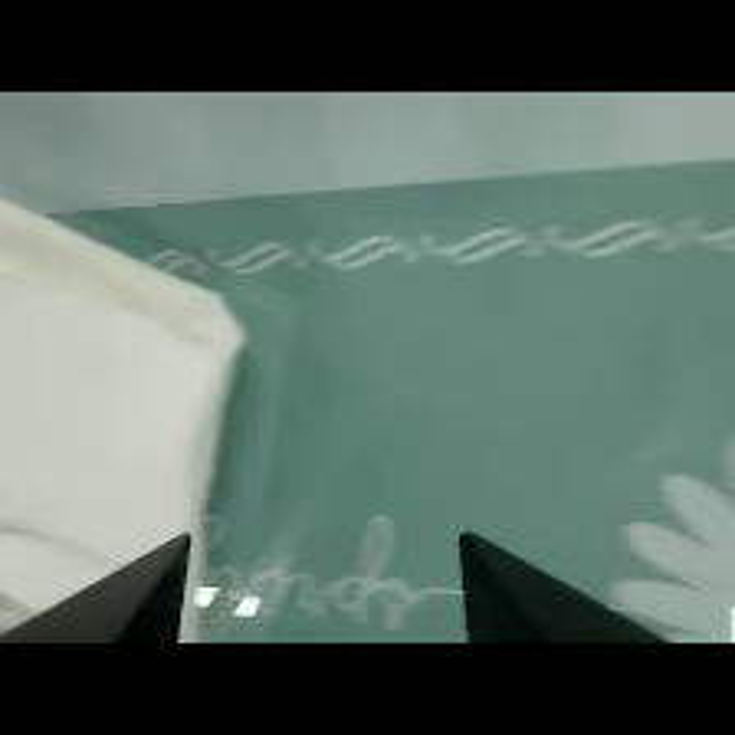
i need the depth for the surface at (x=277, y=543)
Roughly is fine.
The camera is 0.29 m from the surface at (x=277, y=543).
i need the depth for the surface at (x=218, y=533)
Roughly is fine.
The camera is 0.29 m from the surface at (x=218, y=533).
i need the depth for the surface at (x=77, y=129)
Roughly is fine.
The camera is 0.25 m from the surface at (x=77, y=129).
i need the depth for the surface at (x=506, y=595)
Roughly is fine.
The camera is 0.16 m from the surface at (x=506, y=595).
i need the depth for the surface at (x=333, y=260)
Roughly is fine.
The camera is 0.24 m from the surface at (x=333, y=260).
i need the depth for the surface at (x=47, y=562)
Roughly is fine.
The camera is 0.33 m from the surface at (x=47, y=562).
